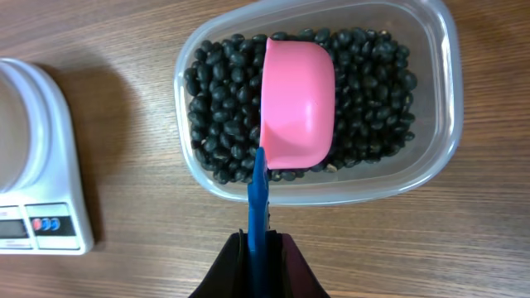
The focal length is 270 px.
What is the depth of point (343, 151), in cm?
18.5
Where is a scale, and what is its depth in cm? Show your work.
Position in the image: (45, 223)
Edges: (46, 74), (46, 253)
Span in pixels = 253 - 74 = 179 px
Actual span ≈ 20.0 cm
Depth = focal length · actual span / span in pixels = 270 · 20.0 / 179 = 30.2 cm
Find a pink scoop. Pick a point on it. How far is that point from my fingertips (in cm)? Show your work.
Where the fingertips would meet: pixel (261, 247), depth ≈ 9.5 cm
Pink scoop: pixel (299, 73), depth ≈ 13.0 cm
Forward = object depth - fingertip depth = 13.0 - 9.5 = 3.5 cm
Right of the fingertips ≈ 1.8 cm
Down from the fingertips ≈ -7.1 cm
Straight-line distance = √(forward² + right² + down²) = √(3.5² + 1.8² + (-7.1)²) = 8.1 cm
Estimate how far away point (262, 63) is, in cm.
16.5
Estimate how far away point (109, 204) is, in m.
0.291
